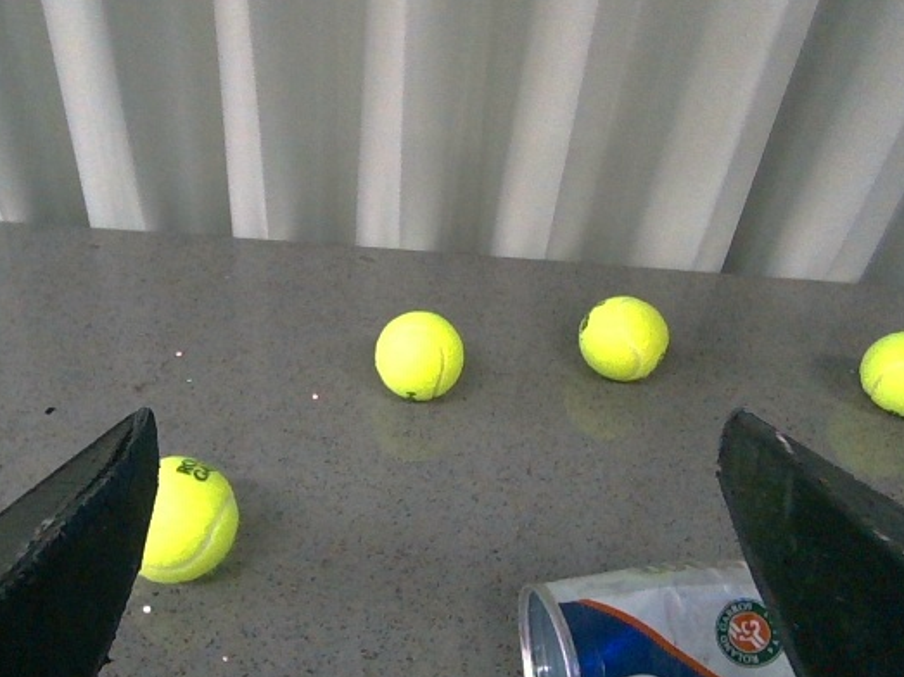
Question: Please tell me the depth of the can as seen from the camera. In centimetres, please. Answer in a sentence.
Answer: The camera is 27.9 centimeters from the can.

Question: Can you see if the can is left of the fingertips?
Answer: No

Question: Should the arm shift up or down, in the image from its camera, to be aimed at the can? Tell me briefly.
Answer: Direction: down.

